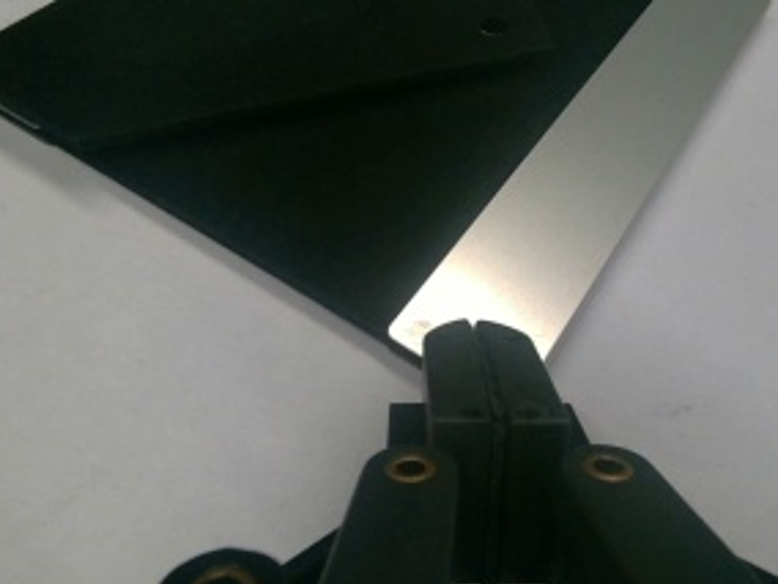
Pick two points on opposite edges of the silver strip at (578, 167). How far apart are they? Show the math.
Physical span ≈ 2.9 cm
Edge pixels: (544, 139), (637, 215)
Span in the image = √((637 − 544)² + (215 − 139)²) = 120 px
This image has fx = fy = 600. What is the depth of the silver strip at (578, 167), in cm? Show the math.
Distance from the camera = focal length × physical span / span in the image = 600 × 2.9 / 120 = 14.5 cm
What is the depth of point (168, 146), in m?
0.132
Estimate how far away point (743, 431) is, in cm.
11.4
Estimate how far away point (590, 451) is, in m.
0.072
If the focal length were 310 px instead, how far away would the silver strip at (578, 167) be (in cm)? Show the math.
Distance from the camera = focal length × physical span / span in the image = 310 × 2.9 / 120 = 7.5 cm
